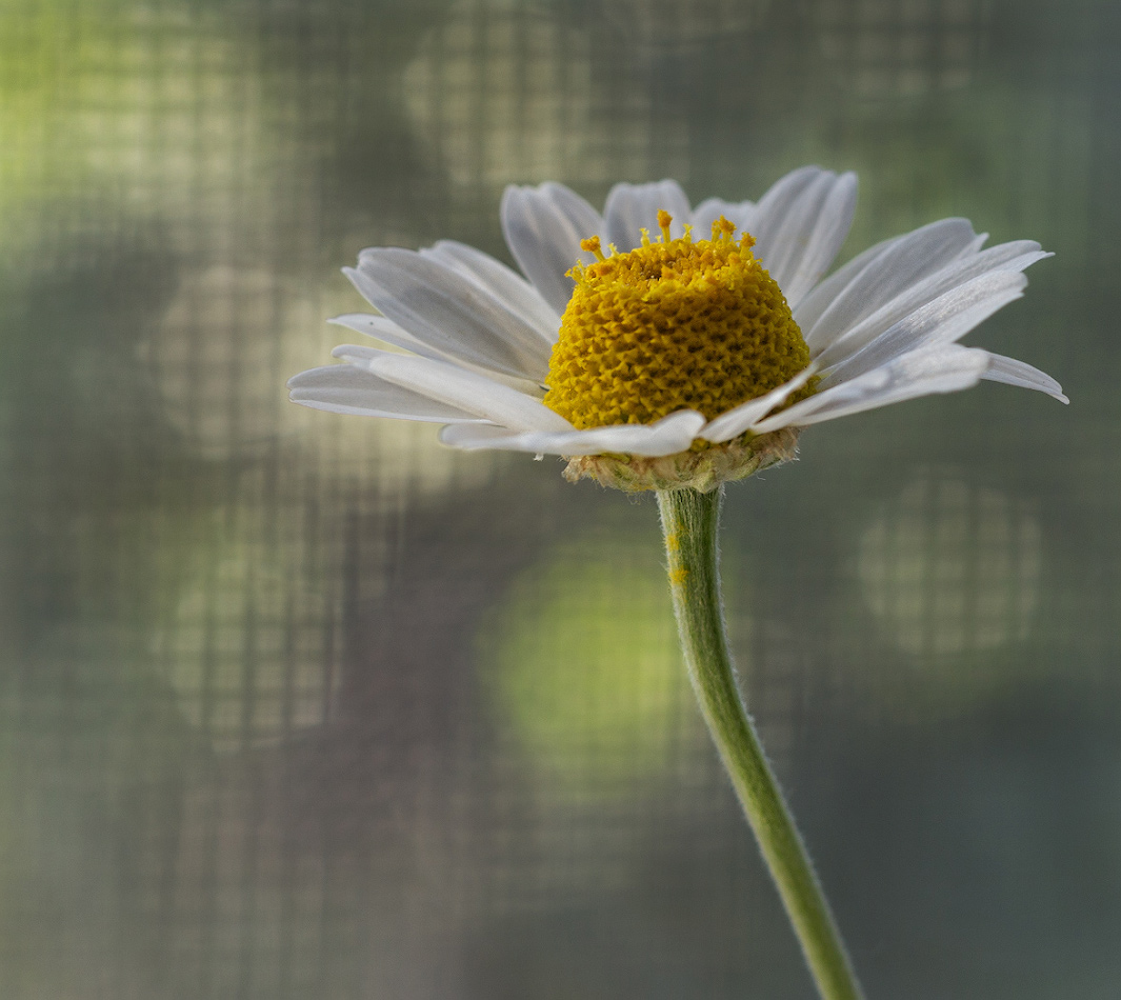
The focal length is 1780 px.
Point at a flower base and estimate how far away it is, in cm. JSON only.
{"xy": [687, 465], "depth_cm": 6.0}
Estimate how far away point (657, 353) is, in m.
0.06
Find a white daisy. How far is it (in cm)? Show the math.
Location: (671, 330)
Opposite edges: (289, 385), (1018, 296)
Span in pixels = sqrt((1018 - 289)**2 + (385 - 296)**2) = 734 px
True span ~ 2.6 cm
Depth = focal length * true span / span in pixels = 1780 * 2.6 / 734 = 6.3 cm
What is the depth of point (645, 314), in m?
0.06
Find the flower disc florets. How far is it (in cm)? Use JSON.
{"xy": [672, 331], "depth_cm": 6.2}
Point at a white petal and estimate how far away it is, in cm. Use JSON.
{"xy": [587, 440], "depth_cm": 5.5}
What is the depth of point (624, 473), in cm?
6.1
